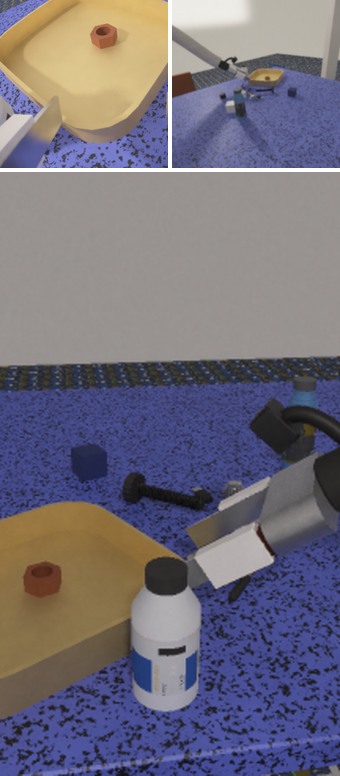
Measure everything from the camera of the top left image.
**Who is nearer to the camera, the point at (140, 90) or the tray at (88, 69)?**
the point at (140, 90)

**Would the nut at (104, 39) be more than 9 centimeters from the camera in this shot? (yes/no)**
yes

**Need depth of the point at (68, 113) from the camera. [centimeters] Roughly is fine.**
around 19 centimeters

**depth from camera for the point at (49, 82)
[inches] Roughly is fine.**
around 9 inches

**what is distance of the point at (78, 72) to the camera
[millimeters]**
around 222 millimeters

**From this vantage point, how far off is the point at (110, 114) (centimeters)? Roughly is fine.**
around 18 centimeters

